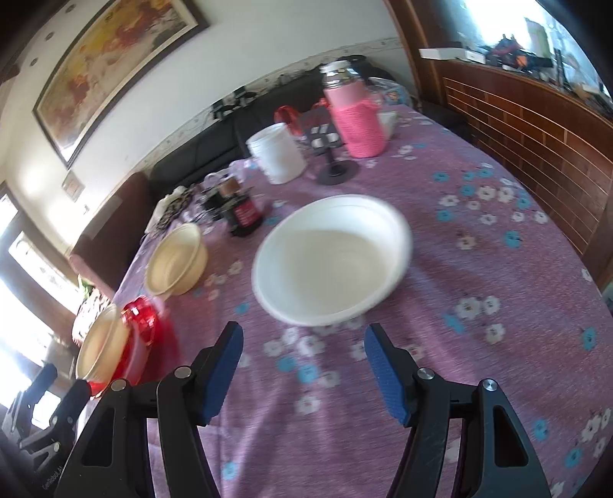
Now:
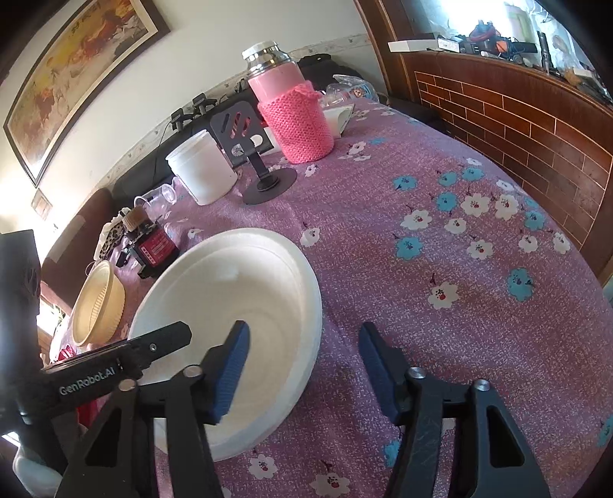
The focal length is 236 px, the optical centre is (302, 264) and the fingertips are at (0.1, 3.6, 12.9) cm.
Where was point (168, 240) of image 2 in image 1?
[255, 207]
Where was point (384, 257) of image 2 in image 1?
[430, 220]
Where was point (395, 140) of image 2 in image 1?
[433, 146]
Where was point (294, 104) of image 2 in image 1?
[362, 113]
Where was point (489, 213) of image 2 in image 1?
[494, 198]
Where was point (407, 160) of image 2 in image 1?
[442, 162]
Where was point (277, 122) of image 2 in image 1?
[346, 125]
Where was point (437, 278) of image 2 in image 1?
[462, 233]
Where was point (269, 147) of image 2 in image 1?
[342, 143]
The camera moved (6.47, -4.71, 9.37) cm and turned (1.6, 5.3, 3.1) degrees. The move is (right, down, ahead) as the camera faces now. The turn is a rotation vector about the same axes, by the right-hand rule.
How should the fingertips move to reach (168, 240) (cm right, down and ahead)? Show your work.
In image 1: (255, 207)
Lens distortion: too large to triangulate
Depth: about 27.5 cm
Right of the camera: about -17.8 cm
Down from the camera: about -3.2 cm
Offset = (right, down, depth) - fingertips = (-17.8, -3.2, 27.5) - (0.1, 3.6, 12.9) = (-17.9, -6.8, 14.6) cm
Between the fingers? no
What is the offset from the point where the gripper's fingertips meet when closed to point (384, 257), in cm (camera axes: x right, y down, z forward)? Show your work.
In image 1: (430, 220)
Lens distortion: too large to triangulate
Depth: about 16.8 cm
Right of the camera: about 6.1 cm
Down from the camera: about -0.5 cm
Offset = (right, down, depth) - fingertips = (6.1, -0.5, 16.8) - (0.1, 3.6, 12.9) = (6.0, -4.1, 3.9) cm
Between the fingers? no
